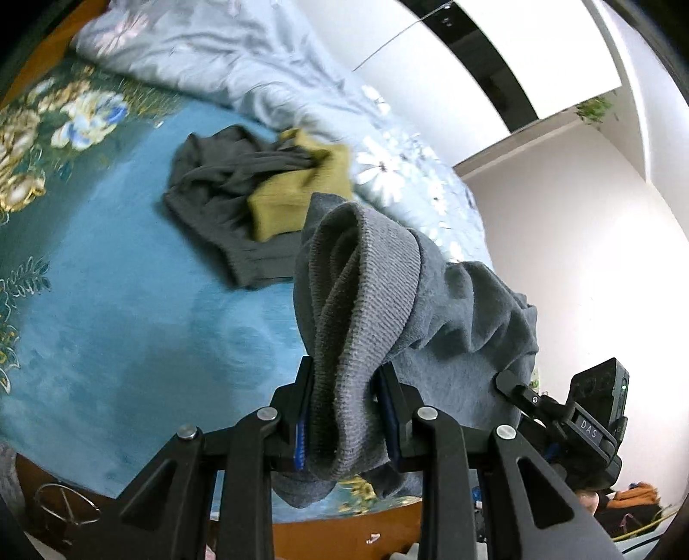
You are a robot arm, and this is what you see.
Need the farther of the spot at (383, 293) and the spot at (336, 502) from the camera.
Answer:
The spot at (336, 502) is the more distant one.
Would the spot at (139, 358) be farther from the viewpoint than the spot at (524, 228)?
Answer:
no
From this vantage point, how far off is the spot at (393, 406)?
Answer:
The depth is 3.2 inches.
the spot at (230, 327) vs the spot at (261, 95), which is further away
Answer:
I'd go with the spot at (261, 95).
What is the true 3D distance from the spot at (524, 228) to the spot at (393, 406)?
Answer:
Close to 90.6 inches.
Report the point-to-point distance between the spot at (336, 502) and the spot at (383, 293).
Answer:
I'd say 17.2 inches.
